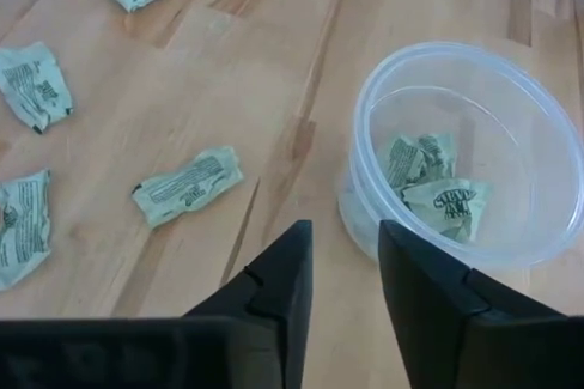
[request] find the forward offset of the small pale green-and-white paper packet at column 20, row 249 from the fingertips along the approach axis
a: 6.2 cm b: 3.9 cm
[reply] a
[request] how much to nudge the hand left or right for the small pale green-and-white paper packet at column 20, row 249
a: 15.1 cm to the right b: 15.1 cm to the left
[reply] b
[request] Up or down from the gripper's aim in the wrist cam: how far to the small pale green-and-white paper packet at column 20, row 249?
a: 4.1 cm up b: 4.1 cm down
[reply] b
